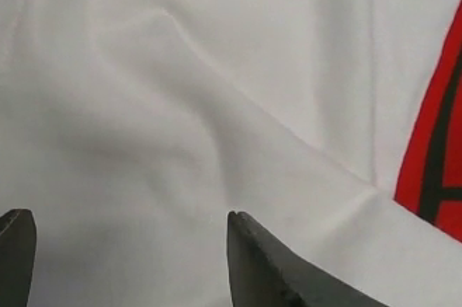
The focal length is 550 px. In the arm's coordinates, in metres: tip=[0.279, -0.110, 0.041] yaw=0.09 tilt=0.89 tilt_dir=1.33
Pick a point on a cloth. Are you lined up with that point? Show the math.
Cloth: pixel (298, 9)
Spot straight below the gripper: (94, 205)
Gap right in the image ~ 0.082 m
Gap up in the image ~ 0.071 m
Image right, in the arm's axes = (cos(yaw), sin(yaw)) = (cos(0.09), sin(0.09)) = (0.996, 0.090)
Image up, in the arm's axes = (-sin(yaw), cos(yaw)) = (-0.090, 0.996)
Move = gap right * image right + gap up * image up = 0.082 * (0.996, 0.090) + 0.071 * (-0.090, 0.996) = (0.075, 0.078) m
New position = tip + move = (0.279, -0.110) + (0.075, 0.078) = (0.354, -0.032) m
Length of the move = sqrt(0.075**2 + 0.078**2) = 0.108 m
Lined up (within 0.02 m)? 0.108 >= 0.02, so no
